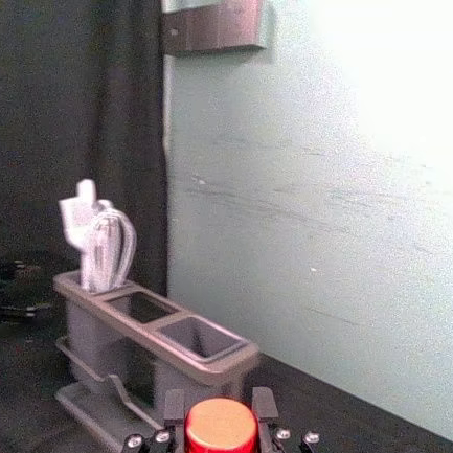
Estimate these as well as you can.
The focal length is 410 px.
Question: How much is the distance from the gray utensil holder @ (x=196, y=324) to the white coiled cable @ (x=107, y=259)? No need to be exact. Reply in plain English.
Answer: From the gray utensil holder @ (x=196, y=324) to the white coiled cable @ (x=107, y=259) it is 12 cm.

